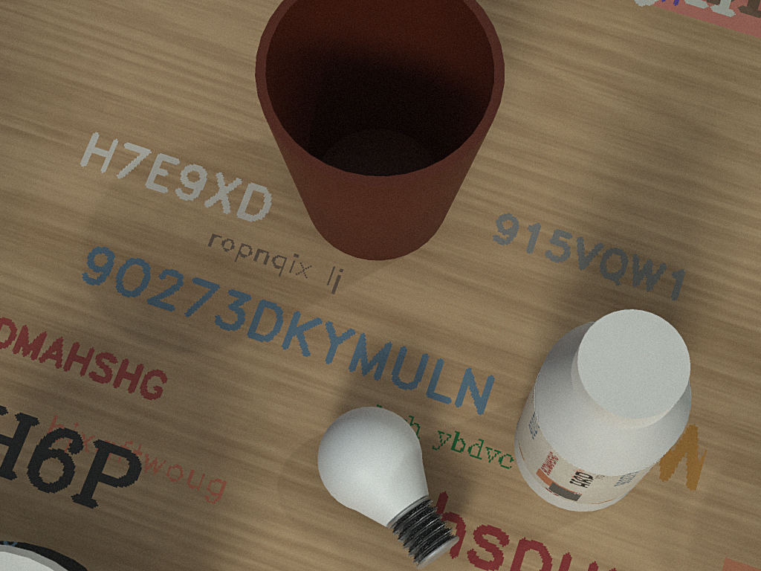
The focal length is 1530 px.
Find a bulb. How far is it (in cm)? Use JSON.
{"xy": [384, 479], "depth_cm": 47.3}
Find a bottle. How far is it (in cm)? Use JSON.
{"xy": [603, 410], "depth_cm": 40.3}
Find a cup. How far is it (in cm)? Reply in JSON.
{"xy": [379, 112], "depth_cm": 52.6}
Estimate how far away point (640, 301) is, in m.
0.522
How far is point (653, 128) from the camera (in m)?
0.542
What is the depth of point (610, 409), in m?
0.402
